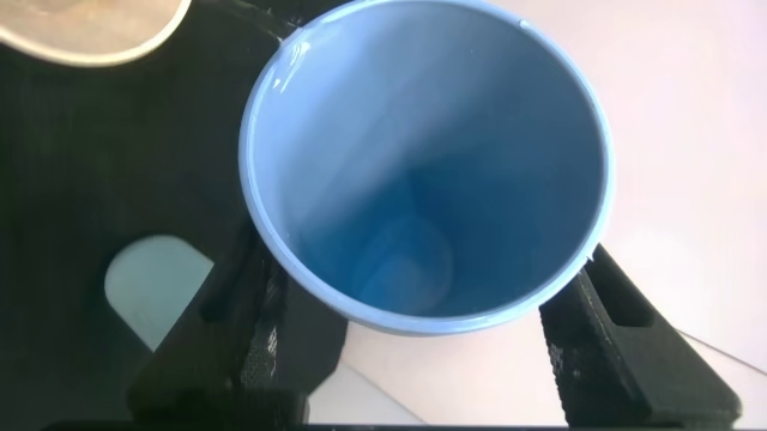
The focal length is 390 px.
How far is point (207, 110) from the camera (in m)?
0.29
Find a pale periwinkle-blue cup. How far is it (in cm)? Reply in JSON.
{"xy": [427, 156], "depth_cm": 13.3}
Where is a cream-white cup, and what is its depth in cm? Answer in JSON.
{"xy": [89, 28], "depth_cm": 14.6}
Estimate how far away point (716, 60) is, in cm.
39.5
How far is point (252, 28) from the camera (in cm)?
28.7
